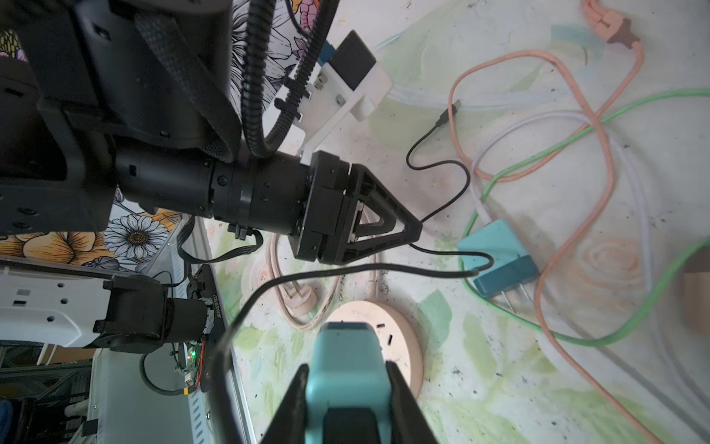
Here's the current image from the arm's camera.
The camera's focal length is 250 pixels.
**Question:** What's the distance from my viewpoint to the point at <148, 429>? I need it in cm. Return JSON.
**Answer:** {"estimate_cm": 44.8}

**Question:** Depth of the teal plug at <346, 348> from the viewer? I need it in cm. Return JSON.
**Answer:** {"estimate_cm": 8.9}

**Question:** does the point at <116, 114> exceed 8 centimetres in distance from the camera
Return JSON.
**Answer:** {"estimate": true}

**Question:** distance camera the point at <234, 367>
I need it in cm. Return JSON.
**Answer:** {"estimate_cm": 36.2}

**Question:** I need to know which is nearer the camera, the point at <78, 63> or the point at <496, 261>. Return JSON.
**Answer:** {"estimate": "point at <78, 63>"}

**Question:** How far into the scene is the point at <263, 335>, counting from the camera? I need it in cm. Return JSON.
**Answer:** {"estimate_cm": 34.4}

**Question:** Work out how far the point at <285, 43> is from the camera's viewpoint. I need it in cm. Return JSON.
**Answer:** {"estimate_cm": 50.8}

